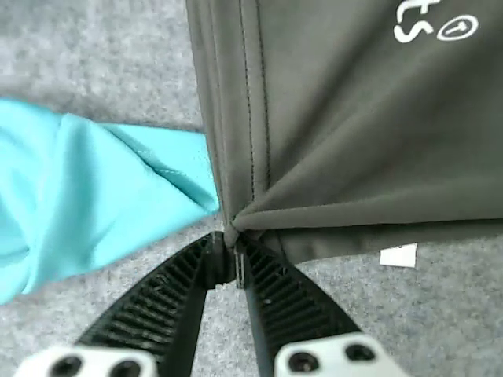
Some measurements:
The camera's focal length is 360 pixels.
Where along the depth axis is the turquoise shirt seen at column 86, row 181, counting from the camera? Report lengths in cm. 13.5 cm
Checking: how far is the white label seen at column 398, row 256 from my camera right now? Report lengths in cm. 14.5 cm
The white label seen at column 398, row 256 and the turquoise shirt seen at column 86, row 181: distance? Report lengths in cm. 12.6 cm
